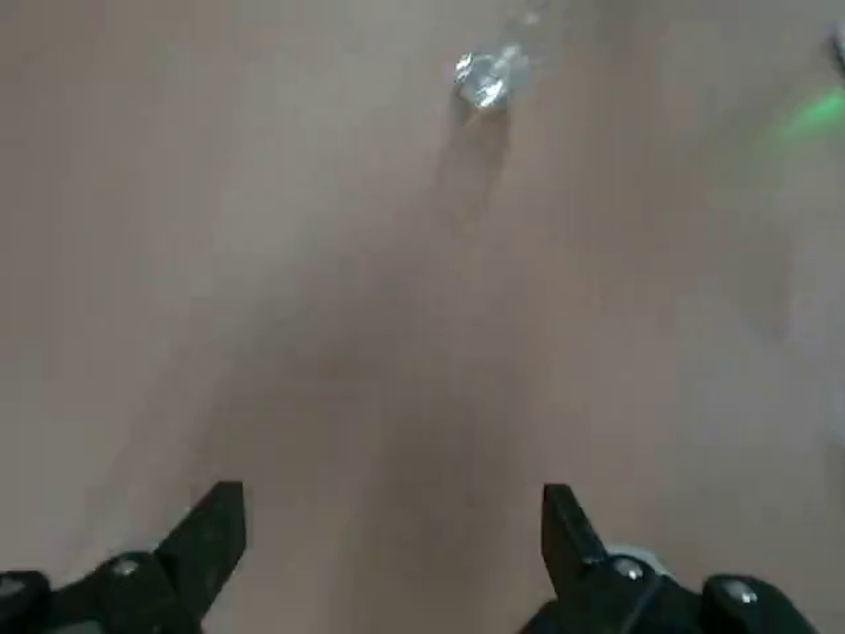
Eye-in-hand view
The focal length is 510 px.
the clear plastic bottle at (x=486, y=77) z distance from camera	19.6 inches.
